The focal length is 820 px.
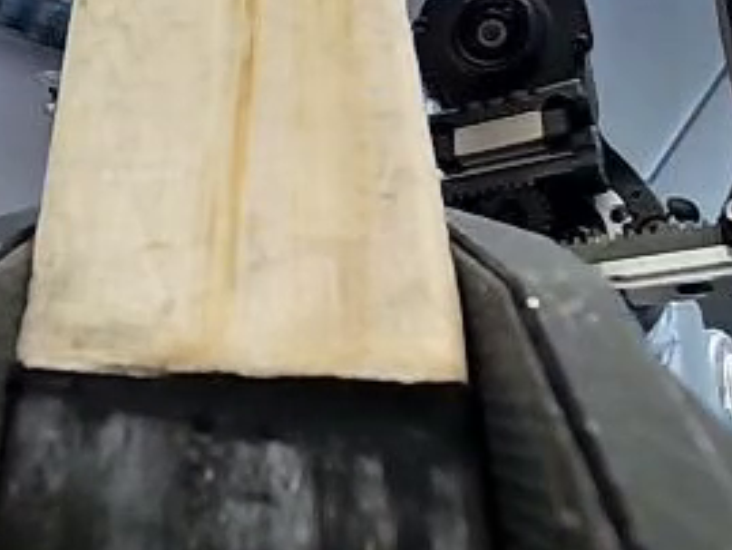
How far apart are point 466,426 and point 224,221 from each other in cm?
2.8

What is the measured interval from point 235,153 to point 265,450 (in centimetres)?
2.8

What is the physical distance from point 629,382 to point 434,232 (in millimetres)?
22

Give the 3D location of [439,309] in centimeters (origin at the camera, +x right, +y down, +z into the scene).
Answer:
(0.6, 0.3, 7.3)

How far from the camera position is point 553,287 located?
0.07m

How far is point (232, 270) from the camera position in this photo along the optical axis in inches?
2.89

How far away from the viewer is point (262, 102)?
0.268 feet

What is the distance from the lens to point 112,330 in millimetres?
71

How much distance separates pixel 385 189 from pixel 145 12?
34 mm

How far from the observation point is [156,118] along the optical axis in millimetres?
81

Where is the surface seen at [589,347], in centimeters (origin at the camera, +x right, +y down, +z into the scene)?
(1.7, 0.5, 6.6)

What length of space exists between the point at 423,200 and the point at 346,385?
0.063 feet

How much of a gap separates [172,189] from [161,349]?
0.02 m

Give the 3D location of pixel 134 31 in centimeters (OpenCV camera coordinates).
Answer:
(-2.5, -2.6, 8.5)

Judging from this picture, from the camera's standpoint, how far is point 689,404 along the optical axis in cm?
6.5

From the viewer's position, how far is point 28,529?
67 mm

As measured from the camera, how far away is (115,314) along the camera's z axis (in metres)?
0.07

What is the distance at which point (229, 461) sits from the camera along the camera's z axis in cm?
6.8
